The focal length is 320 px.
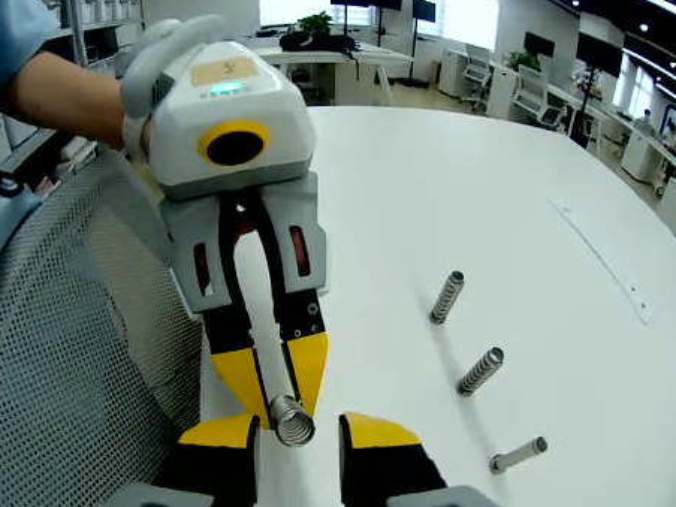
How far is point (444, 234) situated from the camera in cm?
39.2

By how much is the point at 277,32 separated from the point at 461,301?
10.430 feet

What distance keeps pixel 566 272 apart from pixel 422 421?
30.9 centimetres

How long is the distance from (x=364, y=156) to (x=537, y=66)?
13.044ft

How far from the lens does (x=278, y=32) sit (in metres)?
2.54

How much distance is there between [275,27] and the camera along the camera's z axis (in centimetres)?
330.0

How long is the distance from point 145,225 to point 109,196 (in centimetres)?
5.3

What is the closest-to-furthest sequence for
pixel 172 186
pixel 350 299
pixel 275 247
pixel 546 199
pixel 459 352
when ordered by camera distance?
1. pixel 172 186
2. pixel 275 247
3. pixel 459 352
4. pixel 350 299
5. pixel 546 199

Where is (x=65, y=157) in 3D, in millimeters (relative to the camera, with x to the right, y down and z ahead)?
(-1567, -599, 1275)

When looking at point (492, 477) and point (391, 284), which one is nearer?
point (492, 477)

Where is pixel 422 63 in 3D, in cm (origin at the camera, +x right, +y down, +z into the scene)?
(138.2, -292.9, 415.1)

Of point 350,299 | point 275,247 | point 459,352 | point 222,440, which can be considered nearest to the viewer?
point 222,440

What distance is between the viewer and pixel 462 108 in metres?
3.62

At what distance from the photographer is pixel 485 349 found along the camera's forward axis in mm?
269

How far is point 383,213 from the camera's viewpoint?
0.41m

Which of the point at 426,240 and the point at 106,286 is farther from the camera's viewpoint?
the point at 426,240

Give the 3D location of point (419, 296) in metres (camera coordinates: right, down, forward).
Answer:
(0.083, 0.043, 0.312)

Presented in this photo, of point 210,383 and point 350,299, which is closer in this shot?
point 210,383

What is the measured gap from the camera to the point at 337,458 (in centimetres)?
19.3

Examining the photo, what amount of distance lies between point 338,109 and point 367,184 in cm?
37.8

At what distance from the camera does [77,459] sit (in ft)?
0.39

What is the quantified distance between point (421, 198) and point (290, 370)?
35.9 cm

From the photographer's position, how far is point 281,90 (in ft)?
0.35
